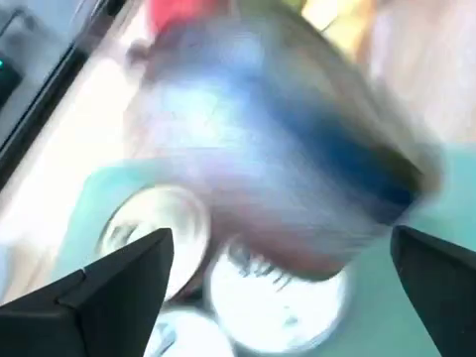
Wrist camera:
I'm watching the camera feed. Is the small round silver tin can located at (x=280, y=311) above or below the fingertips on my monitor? below
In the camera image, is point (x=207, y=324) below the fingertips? yes
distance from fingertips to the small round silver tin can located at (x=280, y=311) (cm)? 10.9
